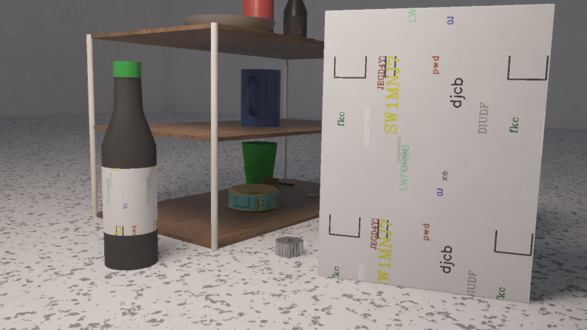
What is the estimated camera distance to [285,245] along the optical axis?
63.3 centimetres

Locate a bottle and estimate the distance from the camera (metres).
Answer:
[129, 177], 0.564 metres

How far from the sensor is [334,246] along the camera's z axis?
563 mm

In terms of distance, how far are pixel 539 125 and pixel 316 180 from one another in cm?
75.4

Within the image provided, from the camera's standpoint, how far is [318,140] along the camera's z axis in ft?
7.502

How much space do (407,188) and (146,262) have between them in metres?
0.303

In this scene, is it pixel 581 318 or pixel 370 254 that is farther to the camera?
pixel 370 254

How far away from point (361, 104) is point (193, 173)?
80.9 cm

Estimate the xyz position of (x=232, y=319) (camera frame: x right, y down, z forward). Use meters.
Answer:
(-0.054, 0.137, 0.458)

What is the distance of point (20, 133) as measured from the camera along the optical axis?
229.8 cm

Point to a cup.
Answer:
(259, 160)

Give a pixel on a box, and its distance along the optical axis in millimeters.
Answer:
(434, 146), 517 millimeters

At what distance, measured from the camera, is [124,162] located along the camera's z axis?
560 millimetres

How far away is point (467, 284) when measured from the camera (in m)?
0.523

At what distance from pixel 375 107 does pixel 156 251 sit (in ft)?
0.986

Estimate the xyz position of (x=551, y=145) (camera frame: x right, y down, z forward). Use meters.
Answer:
(1.155, -0.089, 2.305)

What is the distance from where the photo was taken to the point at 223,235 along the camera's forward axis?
70.8 centimetres

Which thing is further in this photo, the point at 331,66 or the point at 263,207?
the point at 263,207

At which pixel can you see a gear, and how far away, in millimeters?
[289,247], 633 millimeters

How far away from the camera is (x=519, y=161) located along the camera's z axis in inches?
19.43

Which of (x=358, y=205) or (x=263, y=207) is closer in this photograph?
(x=358, y=205)
